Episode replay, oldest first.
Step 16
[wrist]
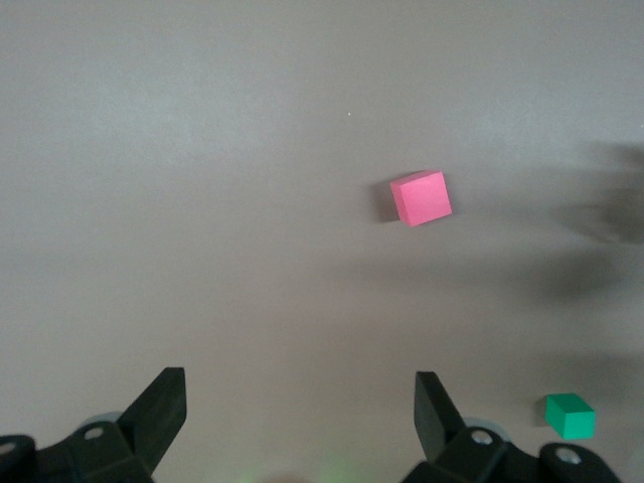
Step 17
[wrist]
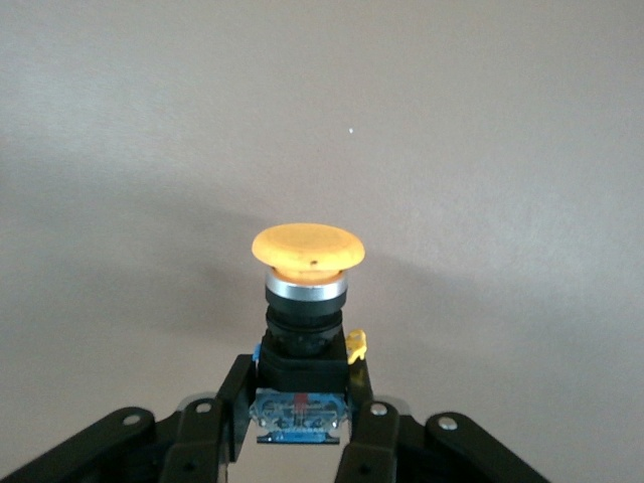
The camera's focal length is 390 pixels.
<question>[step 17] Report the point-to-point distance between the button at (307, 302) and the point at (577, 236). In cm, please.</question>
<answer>21.6 centimetres.</answer>
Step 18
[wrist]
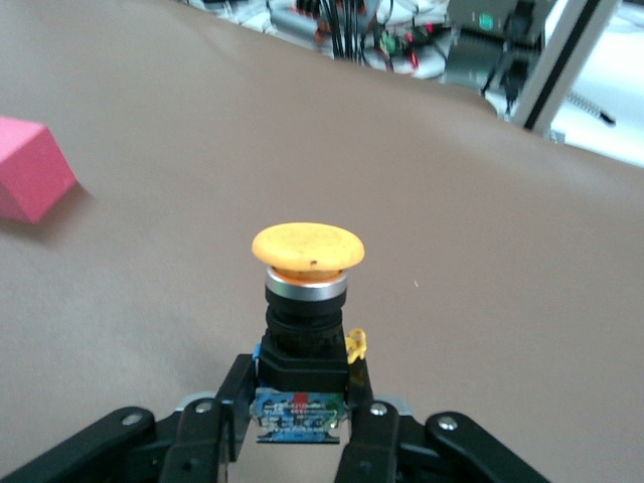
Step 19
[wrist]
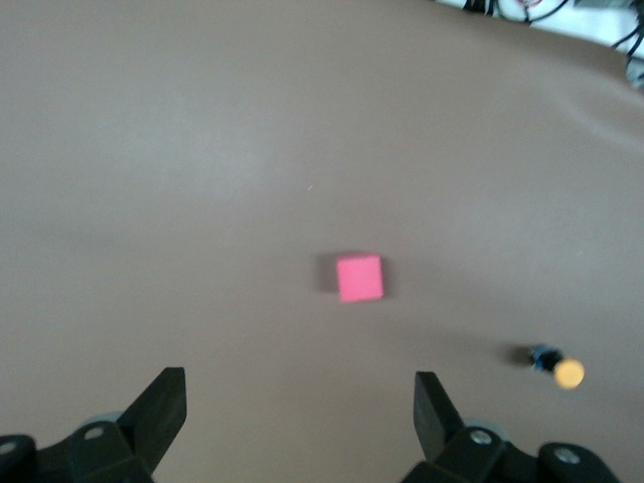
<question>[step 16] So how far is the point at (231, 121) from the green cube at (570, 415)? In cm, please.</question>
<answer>69.3 centimetres.</answer>
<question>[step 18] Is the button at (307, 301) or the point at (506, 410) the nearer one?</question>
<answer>The button at (307, 301).</answer>
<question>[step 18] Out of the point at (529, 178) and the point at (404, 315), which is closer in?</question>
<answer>The point at (404, 315).</answer>
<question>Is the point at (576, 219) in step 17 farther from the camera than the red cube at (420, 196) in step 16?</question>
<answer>No.</answer>
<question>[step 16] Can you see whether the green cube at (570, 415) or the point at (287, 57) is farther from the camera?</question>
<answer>The green cube at (570, 415).</answer>
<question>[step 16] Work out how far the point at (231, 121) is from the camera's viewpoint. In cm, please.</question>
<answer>54.8 centimetres.</answer>
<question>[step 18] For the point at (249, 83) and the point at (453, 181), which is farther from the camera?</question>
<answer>The point at (249, 83).</answer>
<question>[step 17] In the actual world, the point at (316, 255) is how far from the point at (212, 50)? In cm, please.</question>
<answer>18.1 centimetres.</answer>
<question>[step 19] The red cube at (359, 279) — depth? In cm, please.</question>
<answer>55.4 centimetres.</answer>
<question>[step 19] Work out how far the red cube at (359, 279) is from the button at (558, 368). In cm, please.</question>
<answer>30.7 centimetres.</answer>
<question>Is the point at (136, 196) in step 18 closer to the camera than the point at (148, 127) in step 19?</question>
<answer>Yes.</answer>
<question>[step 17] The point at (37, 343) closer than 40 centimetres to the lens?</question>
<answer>Yes.</answer>
